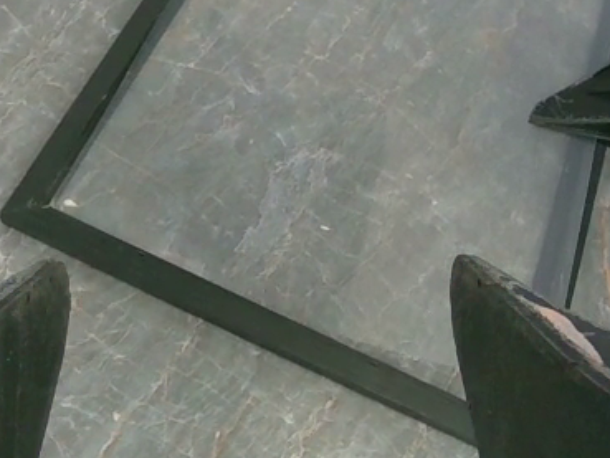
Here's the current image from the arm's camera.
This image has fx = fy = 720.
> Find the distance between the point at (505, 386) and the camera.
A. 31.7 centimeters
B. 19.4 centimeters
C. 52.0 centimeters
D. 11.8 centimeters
D
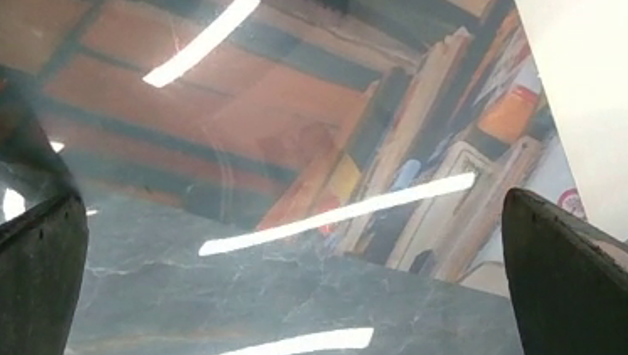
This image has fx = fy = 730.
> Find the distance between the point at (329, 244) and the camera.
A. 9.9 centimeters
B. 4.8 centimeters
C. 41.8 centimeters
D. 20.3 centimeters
D
